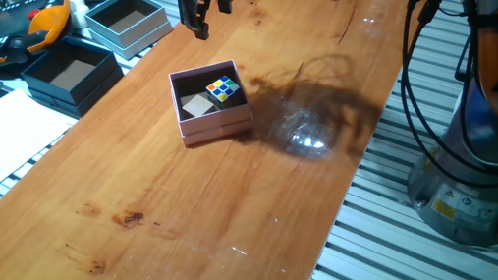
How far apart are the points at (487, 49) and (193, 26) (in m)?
0.453
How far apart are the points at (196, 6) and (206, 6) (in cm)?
1.7
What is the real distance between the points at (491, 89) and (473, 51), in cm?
4.9
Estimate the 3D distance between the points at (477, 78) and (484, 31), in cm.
5.6
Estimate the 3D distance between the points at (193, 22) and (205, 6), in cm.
3.6
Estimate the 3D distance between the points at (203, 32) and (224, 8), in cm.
9.2
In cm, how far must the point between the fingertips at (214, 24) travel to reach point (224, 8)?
4.3
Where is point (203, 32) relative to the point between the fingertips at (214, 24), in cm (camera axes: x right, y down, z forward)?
-1.3, 2.5, -4.4
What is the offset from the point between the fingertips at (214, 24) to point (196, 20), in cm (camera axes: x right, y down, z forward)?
-2.1, 0.8, -7.0
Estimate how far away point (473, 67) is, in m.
0.524
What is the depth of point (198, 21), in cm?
76.1
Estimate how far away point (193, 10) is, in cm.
73.4
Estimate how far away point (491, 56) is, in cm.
48.8
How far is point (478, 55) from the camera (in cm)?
50.7
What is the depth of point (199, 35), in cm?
78.5
